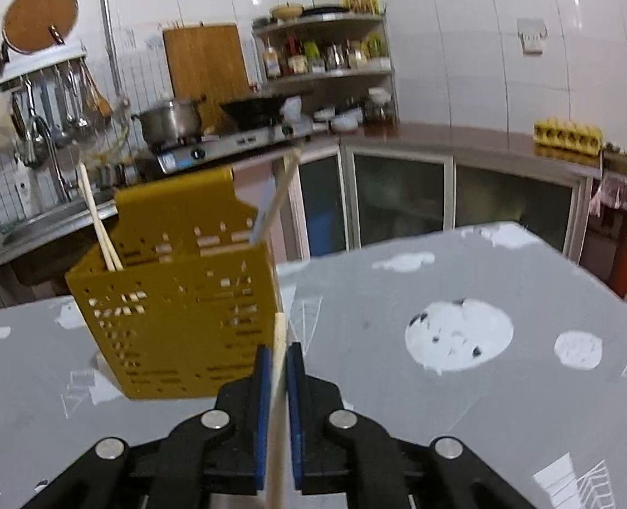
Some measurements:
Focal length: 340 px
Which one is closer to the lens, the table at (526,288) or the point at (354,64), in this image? The table at (526,288)
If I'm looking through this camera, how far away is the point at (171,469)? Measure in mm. About 52 mm
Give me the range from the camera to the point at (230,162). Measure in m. About 1.179 m
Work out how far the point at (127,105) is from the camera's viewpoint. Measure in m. About 1.251 m
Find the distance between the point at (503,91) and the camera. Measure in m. About 1.324 m
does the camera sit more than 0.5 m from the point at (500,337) No
